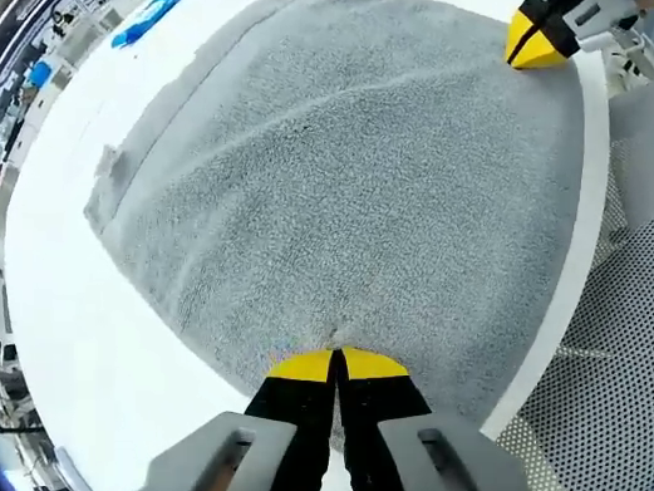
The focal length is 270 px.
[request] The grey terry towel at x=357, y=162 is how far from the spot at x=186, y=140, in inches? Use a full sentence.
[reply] A straight line from the spot at x=186, y=140 to the grey terry towel at x=357, y=162 would be 5.4 in long.
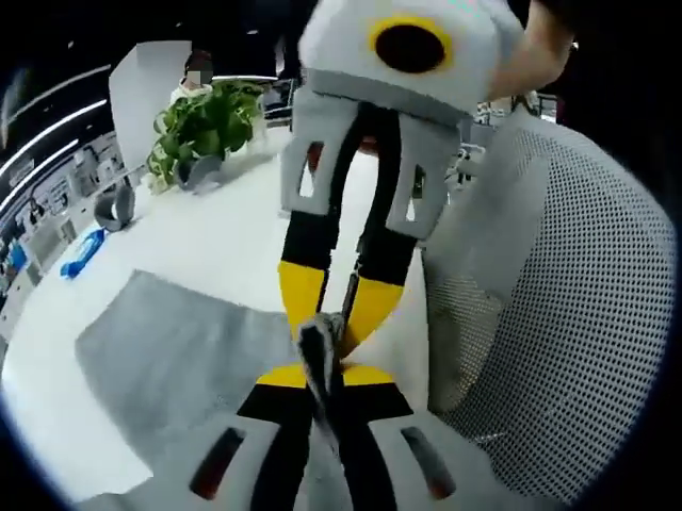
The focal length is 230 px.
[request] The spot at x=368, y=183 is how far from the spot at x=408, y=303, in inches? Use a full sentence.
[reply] A straight line from the spot at x=408, y=303 to the spot at x=368, y=183 would be 11.5 in long.
